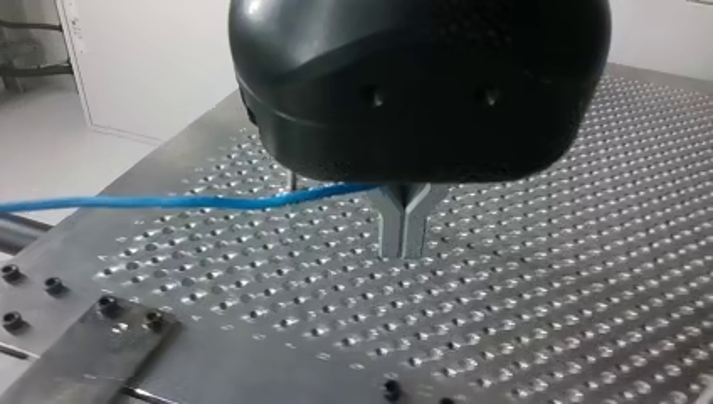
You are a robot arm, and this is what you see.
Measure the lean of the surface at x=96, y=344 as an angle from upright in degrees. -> 88
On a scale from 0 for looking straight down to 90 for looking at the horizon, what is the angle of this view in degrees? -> 55
